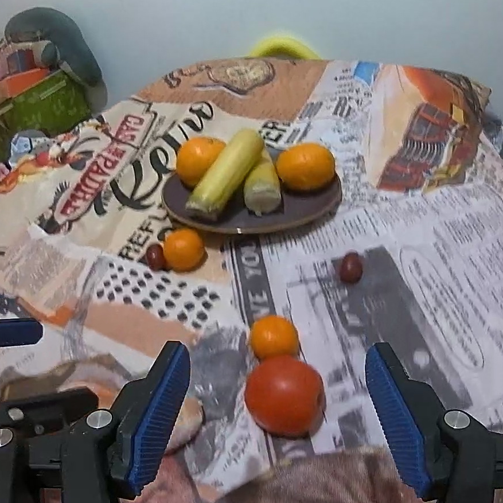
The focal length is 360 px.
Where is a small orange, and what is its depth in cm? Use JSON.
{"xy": [274, 336], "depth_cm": 23.5}
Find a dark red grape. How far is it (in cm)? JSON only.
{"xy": [155, 256], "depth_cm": 31.2}
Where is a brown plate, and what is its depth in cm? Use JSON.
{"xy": [314, 207], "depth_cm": 35.7}
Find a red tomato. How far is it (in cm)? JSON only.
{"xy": [285, 395], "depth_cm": 18.9}
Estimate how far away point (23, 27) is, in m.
1.068
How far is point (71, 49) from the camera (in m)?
1.204
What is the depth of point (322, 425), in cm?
20.9
